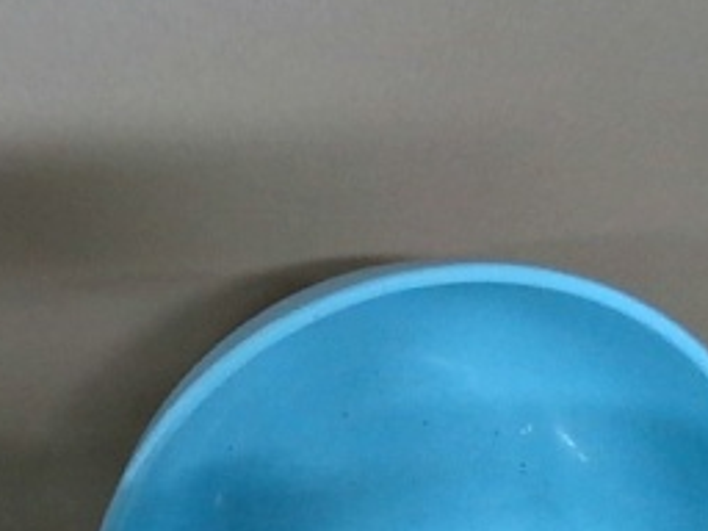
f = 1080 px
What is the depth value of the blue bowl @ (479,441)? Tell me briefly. Maybe 9.6 in.
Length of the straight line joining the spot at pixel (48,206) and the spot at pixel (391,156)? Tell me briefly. About 2.9 in apart.
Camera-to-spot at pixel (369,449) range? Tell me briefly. Depth: 9.4 in.
